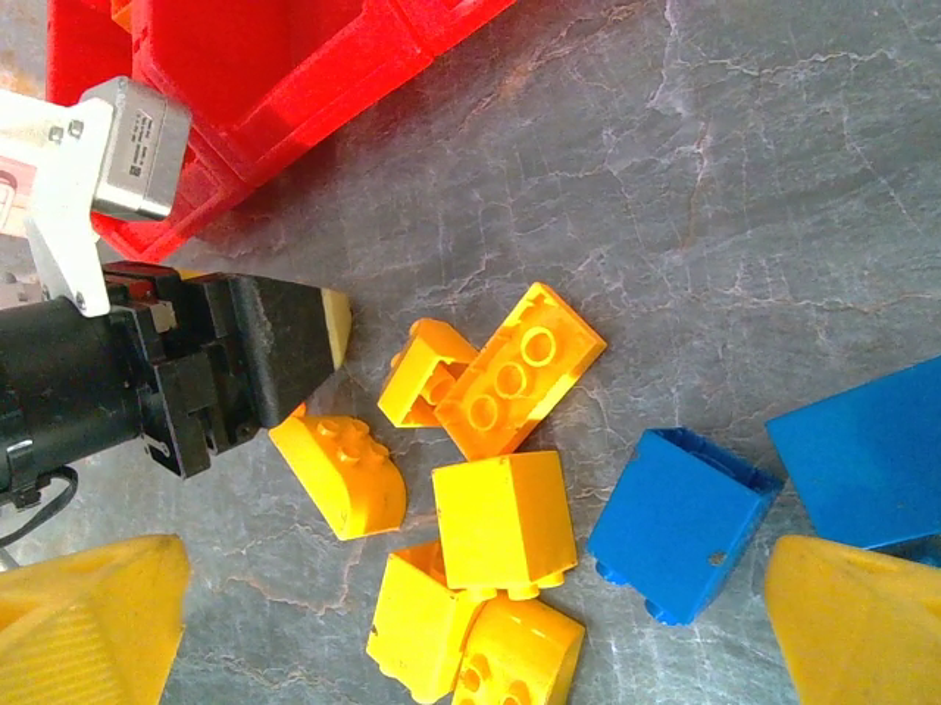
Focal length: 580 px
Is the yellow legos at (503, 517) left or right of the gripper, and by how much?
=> 0.8 centimeters to the right
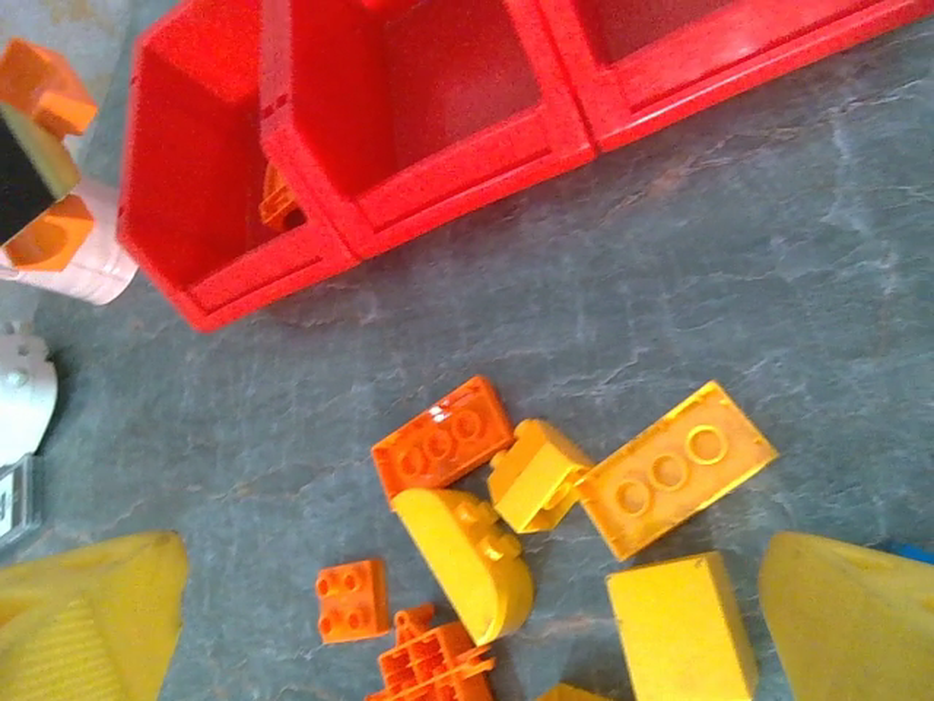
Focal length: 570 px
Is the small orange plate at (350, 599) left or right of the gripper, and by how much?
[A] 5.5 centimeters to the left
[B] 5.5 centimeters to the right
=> A
